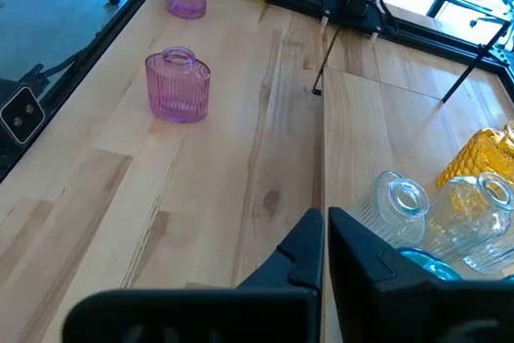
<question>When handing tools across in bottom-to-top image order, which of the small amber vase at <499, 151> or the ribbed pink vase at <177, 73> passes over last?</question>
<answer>The ribbed pink vase</answer>
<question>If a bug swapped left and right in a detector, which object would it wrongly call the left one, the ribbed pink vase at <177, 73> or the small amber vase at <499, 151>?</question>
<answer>The small amber vase</answer>
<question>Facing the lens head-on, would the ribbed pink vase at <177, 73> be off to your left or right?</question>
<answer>Right</answer>
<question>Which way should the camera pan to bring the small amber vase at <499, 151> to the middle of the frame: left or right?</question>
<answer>Right</answer>
